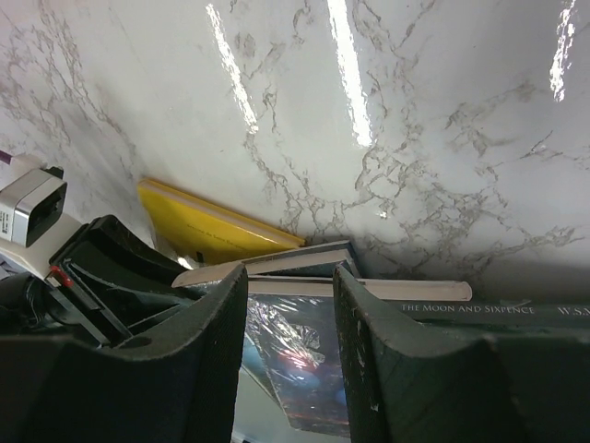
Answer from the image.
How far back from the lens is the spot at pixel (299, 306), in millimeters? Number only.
243

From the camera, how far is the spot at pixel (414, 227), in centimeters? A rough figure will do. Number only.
22

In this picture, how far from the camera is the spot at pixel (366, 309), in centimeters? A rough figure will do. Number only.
10

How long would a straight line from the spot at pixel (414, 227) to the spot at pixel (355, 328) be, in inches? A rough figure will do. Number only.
6

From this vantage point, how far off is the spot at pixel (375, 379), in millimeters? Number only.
70

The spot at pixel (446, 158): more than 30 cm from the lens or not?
no

